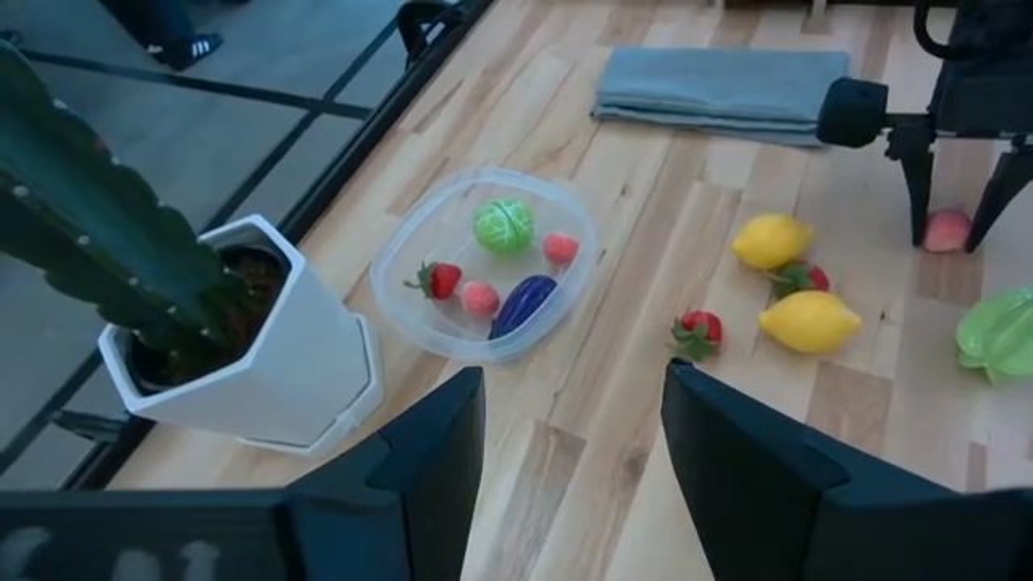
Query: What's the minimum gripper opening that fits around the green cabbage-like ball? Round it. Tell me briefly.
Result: Measured across, the green cabbage-like ball comes to 0.05 m.
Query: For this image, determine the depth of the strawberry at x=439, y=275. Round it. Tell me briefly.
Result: The scene depth at the strawberry at x=439, y=275 is 0.44 m.
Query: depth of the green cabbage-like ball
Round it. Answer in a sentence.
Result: The green cabbage-like ball has a depth from the camera of 0.44 m.
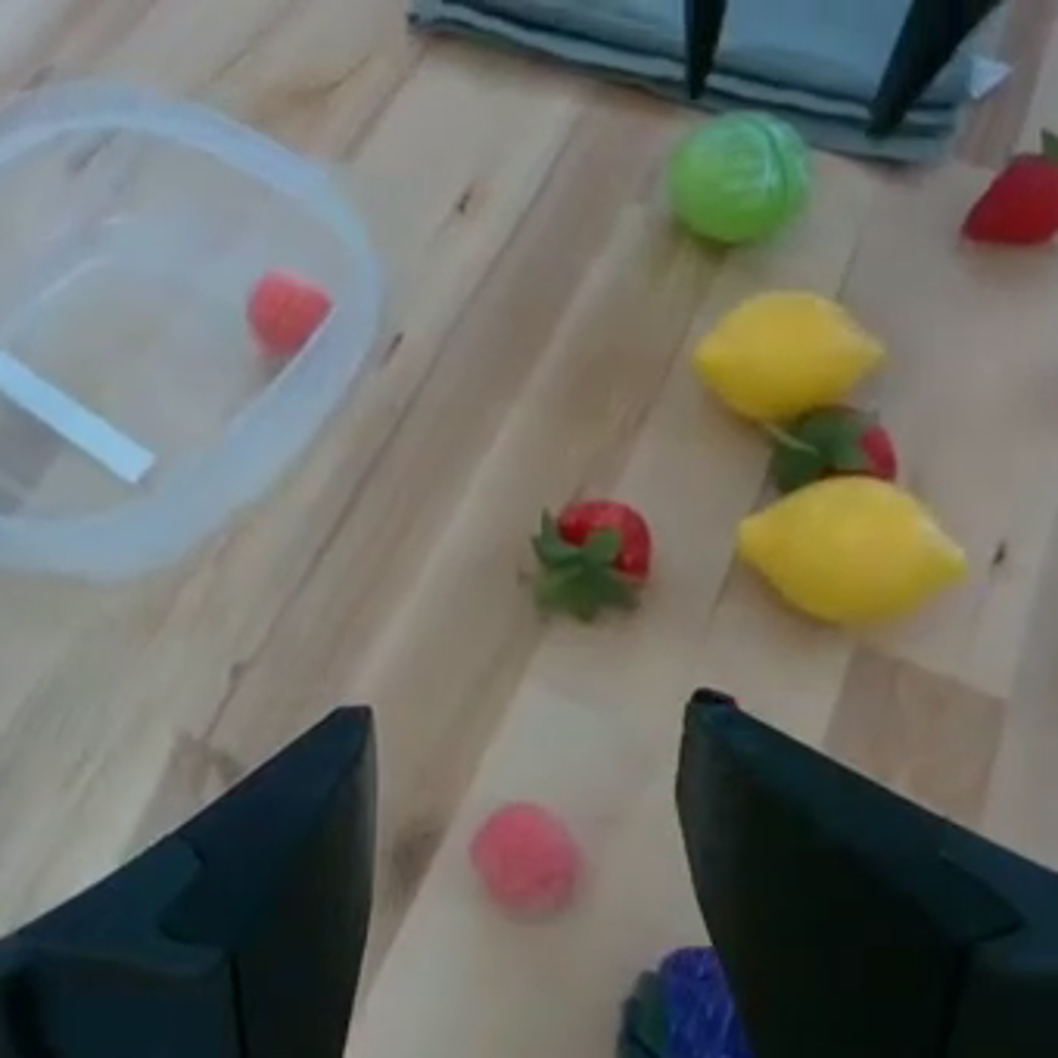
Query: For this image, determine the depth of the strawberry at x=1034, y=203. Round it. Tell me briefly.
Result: The scene depth at the strawberry at x=1034, y=203 is 0.37 m.
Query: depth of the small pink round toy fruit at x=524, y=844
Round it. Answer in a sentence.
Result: The small pink round toy fruit at x=524, y=844 has a depth from the camera of 0.26 m.
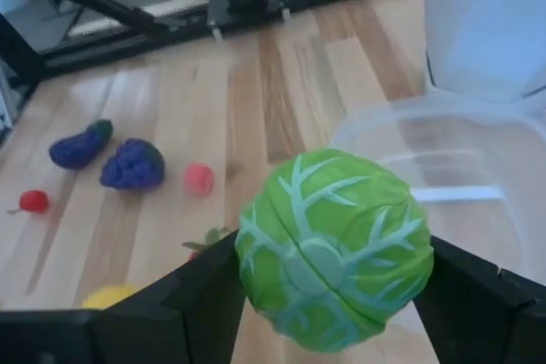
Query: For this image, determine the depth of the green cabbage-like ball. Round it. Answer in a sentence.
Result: The scene depth at the green cabbage-like ball is 0.07 m.
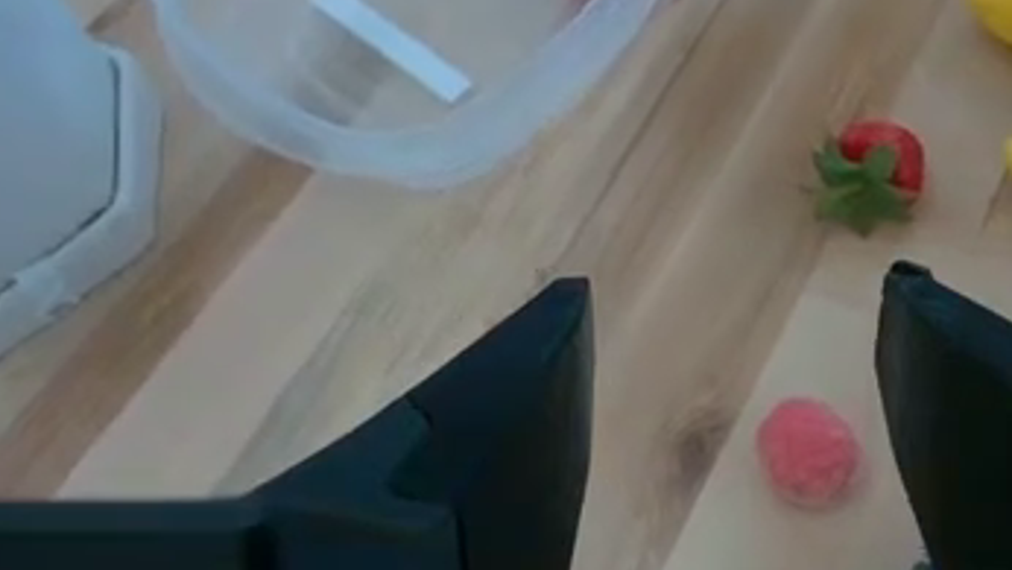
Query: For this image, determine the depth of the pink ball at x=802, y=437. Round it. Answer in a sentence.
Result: The scene depth at the pink ball at x=802, y=437 is 0.27 m.
